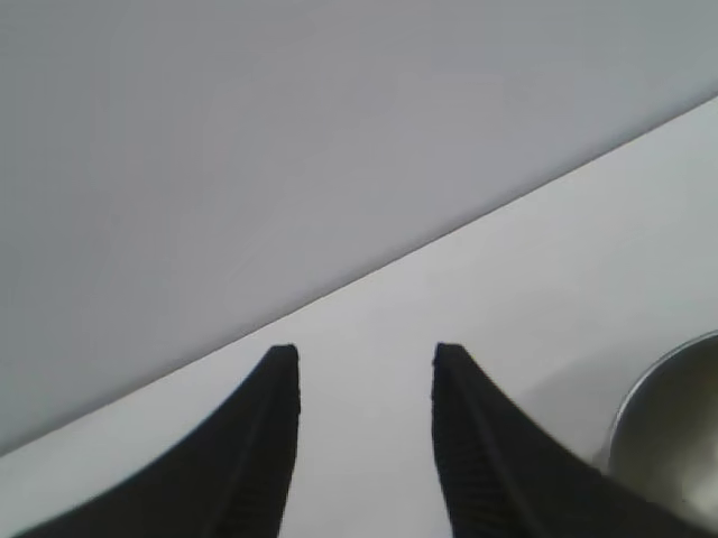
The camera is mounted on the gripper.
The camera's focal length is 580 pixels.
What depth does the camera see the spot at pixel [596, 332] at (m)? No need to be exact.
About 0.40 meters
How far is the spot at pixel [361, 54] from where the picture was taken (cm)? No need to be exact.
About 37 centimeters
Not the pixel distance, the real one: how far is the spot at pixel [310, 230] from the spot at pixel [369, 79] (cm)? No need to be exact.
About 12 centimeters
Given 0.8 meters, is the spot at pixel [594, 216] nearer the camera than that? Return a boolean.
True
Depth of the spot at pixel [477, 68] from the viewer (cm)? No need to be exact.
About 42 centimeters
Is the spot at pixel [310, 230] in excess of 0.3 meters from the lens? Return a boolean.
True
